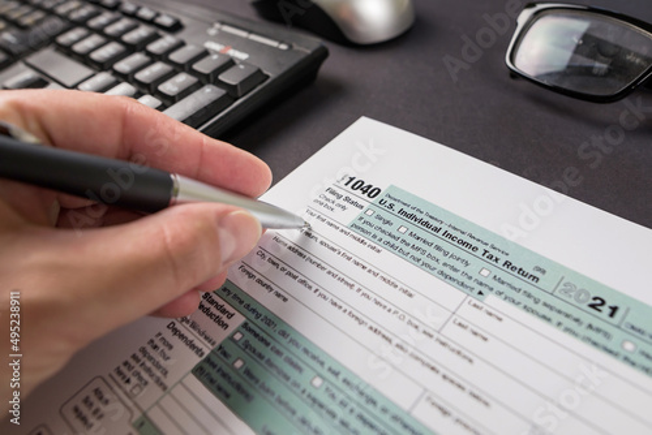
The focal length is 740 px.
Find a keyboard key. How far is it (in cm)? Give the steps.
Location: (200, 106)
Edge pixels: (170, 116), (227, 95)
Size in the image = √((227 − 170)² + (116 − 95)²) = 61 px
True size ≈ 2.8 cm
Depth = focal length × true size ÷ size in the image = 740 × 2.8 ÷ 61 = 34.0 cm
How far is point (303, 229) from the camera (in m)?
0.299
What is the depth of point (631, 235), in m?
0.280
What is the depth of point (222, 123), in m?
0.336
